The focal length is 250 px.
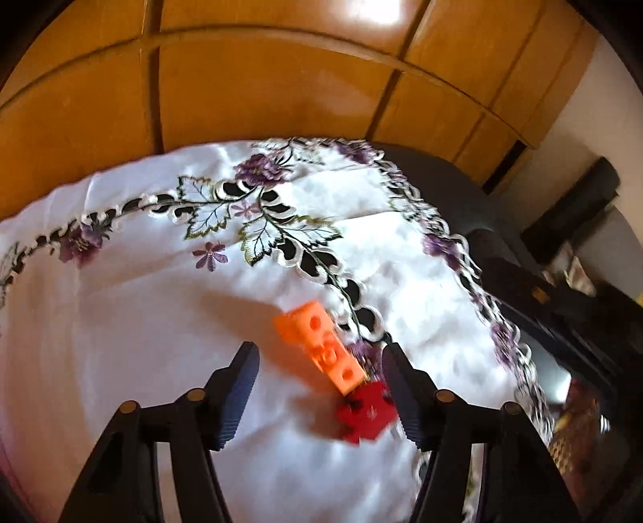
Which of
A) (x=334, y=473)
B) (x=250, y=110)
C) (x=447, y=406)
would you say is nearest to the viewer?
(x=447, y=406)

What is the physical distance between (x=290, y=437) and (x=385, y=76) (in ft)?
1.68

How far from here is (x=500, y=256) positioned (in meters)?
0.32

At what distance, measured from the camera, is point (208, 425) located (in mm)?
63

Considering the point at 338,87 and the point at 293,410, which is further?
the point at 338,87

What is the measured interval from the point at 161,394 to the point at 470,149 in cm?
89.7

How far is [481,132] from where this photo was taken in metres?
0.54

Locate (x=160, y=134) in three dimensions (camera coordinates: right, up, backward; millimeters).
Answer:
(-226, 207, -250)

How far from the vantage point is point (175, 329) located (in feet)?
0.49

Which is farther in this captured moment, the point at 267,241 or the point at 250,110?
the point at 250,110

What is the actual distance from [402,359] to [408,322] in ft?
0.38

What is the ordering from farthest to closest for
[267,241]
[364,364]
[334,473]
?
1. [267,241]
2. [364,364]
3. [334,473]

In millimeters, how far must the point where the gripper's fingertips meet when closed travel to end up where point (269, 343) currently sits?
49

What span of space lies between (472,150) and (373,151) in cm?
52.7

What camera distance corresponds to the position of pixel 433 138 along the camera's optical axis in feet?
1.63

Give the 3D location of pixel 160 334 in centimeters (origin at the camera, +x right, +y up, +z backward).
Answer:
(-11.1, -3.7, -14.3)

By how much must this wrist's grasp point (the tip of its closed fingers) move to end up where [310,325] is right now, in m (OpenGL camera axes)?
(-0.005, 0.008, -0.015)

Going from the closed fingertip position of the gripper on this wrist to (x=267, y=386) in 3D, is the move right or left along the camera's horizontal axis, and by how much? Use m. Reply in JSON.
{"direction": "left", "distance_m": 0.034}

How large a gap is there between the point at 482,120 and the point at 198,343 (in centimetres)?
83.4

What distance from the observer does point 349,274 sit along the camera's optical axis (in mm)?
214

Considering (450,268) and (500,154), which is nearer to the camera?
(450,268)

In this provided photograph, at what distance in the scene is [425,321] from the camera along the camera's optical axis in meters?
0.21

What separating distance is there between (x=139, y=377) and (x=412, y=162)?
0.47 m

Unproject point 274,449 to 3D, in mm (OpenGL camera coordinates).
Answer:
(-28, -105, -127)

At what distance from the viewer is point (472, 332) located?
0.22 m

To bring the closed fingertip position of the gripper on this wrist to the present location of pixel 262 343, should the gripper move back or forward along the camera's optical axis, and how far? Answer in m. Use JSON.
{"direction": "forward", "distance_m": 0.033}

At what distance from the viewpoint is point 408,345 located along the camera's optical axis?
191 millimetres
